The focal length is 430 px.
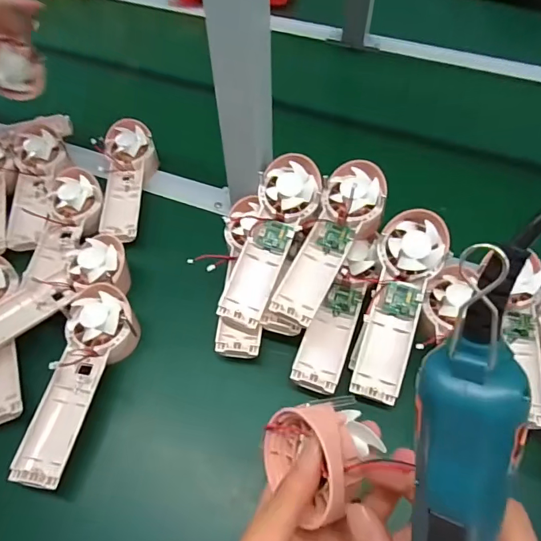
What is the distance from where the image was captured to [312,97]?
850 mm

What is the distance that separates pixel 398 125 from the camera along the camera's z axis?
35.29 inches

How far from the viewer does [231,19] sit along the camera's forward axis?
0.349m

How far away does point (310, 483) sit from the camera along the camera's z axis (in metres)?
0.233

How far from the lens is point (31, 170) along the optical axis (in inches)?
21.26

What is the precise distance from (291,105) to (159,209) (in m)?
0.442

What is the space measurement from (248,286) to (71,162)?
325 mm

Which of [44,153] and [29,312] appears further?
[44,153]

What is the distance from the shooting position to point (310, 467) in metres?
0.236

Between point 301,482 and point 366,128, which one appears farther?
point 366,128

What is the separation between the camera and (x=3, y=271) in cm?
44.0

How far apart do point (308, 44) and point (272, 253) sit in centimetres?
52.1

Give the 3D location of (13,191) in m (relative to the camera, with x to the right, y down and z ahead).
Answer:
(-0.316, -0.097, 0.533)

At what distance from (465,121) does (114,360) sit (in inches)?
31.33

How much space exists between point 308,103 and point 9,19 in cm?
53.3

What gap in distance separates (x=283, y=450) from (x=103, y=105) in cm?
106.4

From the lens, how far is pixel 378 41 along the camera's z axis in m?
0.750

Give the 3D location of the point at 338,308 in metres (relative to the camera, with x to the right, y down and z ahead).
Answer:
(0.067, 0.038, 0.429)

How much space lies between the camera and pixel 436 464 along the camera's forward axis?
148 mm

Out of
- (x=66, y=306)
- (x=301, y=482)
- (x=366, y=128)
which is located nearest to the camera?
(x=301, y=482)

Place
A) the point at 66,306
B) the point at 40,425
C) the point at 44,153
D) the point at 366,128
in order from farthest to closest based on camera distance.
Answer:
the point at 366,128
the point at 44,153
the point at 66,306
the point at 40,425

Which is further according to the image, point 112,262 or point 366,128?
point 366,128

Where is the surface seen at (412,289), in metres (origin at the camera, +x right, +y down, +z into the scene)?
(0.132, 0.018, 0.402)
